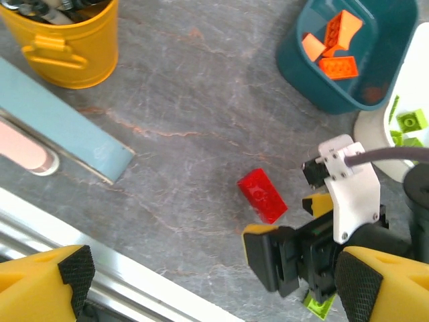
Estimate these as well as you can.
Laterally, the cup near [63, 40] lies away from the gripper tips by 11.1 cm to the left.
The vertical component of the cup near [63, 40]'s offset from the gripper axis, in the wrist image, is 6.8 cm up.
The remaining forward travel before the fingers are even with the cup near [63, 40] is 13.9 cm.
